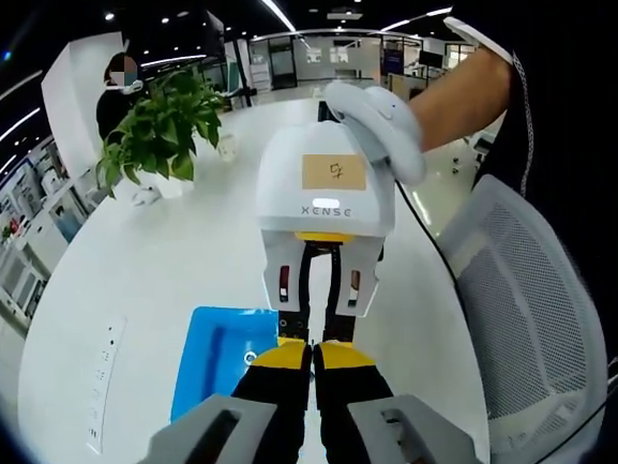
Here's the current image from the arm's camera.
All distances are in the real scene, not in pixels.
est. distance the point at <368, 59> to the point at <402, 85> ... 46.1 in
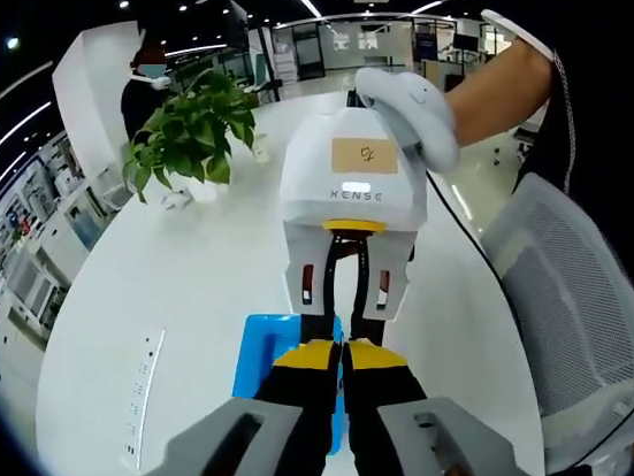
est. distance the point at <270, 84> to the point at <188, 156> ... 53.9 in
